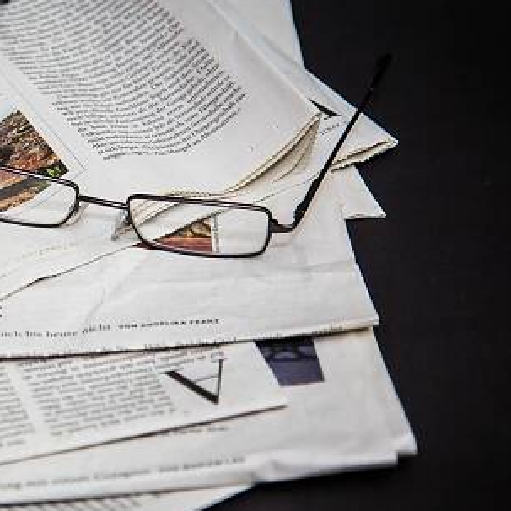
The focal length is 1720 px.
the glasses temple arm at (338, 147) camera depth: 73.1 cm
